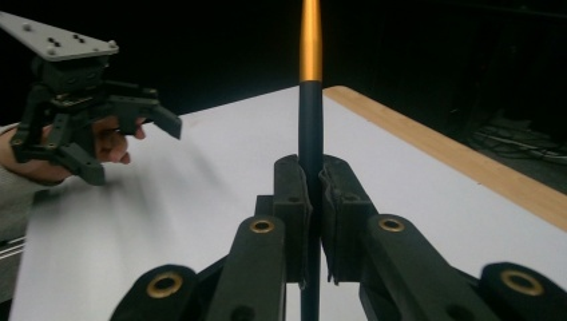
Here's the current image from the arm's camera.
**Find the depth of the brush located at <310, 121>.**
100 mm

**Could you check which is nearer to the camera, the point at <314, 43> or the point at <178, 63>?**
the point at <314, 43>

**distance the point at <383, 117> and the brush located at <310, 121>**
493 mm

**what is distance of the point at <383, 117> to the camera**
553 mm

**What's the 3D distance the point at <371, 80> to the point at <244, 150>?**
1261 mm

